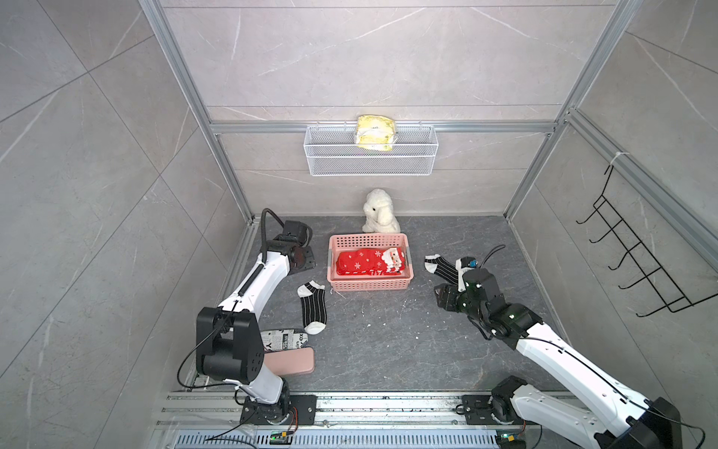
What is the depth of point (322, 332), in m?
0.895
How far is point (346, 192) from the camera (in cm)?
117.7
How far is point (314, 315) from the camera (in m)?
0.922
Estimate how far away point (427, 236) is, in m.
1.159
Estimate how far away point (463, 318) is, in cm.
92.3
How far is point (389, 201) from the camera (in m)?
0.999
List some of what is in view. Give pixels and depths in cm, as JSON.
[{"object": "white plush toy", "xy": [377, 208], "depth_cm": 99.3}]
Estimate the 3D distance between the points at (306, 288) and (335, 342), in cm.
22.7
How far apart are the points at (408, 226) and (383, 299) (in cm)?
37.0
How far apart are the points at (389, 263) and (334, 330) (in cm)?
30.1
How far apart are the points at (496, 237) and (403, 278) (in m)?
0.505
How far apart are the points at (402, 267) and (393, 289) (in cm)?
8.8
